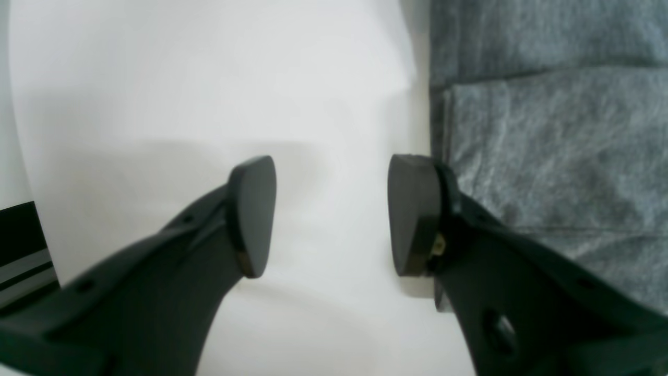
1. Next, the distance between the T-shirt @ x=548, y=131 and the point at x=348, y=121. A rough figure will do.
4 inches
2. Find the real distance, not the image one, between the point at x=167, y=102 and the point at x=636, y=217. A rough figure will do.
11 inches
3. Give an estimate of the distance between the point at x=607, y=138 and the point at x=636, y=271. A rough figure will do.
3 inches
